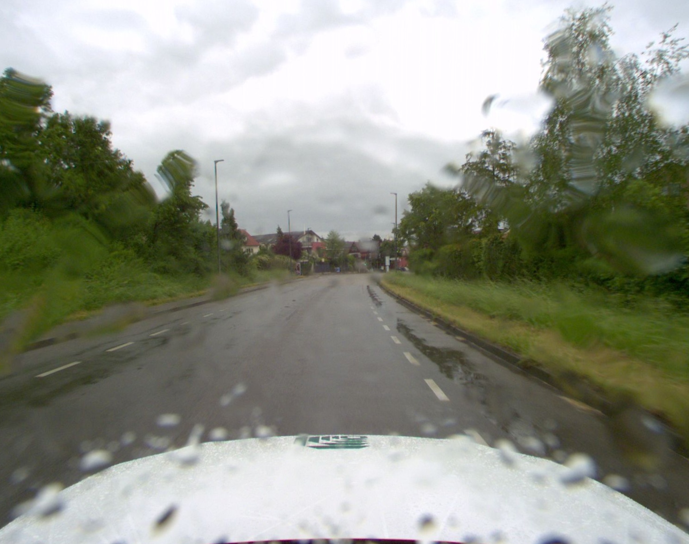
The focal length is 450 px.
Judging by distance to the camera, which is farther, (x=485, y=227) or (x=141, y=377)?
(x=485, y=227)

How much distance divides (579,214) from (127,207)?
22.6 meters

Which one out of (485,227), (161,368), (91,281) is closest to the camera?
(161,368)

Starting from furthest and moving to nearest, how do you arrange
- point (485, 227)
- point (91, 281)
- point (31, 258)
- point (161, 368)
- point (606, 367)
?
point (485, 227), point (91, 281), point (31, 258), point (161, 368), point (606, 367)

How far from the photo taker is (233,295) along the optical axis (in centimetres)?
2400

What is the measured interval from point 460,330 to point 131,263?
17.9 meters

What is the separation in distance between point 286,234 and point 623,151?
62940 mm

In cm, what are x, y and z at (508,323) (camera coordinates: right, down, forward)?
(331, 105, 944)

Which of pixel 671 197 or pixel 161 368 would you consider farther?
pixel 671 197

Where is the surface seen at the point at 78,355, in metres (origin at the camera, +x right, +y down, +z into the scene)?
(-4.71, 1.45, 7.75)

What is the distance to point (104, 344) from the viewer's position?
8.77 m

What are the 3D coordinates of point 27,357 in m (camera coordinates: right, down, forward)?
(-5.52, 1.46, 7.60)

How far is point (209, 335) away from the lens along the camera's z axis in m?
10.3

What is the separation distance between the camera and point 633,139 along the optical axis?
14308 millimetres

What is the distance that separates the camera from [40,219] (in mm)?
21691

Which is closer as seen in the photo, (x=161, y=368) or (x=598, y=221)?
(x=161, y=368)

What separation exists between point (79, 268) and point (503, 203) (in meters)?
16.4

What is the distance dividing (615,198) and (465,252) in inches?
576

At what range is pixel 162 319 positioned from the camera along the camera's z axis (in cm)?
1320

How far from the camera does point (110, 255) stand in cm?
2206

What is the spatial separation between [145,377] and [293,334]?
4310mm

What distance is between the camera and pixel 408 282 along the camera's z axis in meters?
26.8

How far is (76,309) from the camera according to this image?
13115 mm
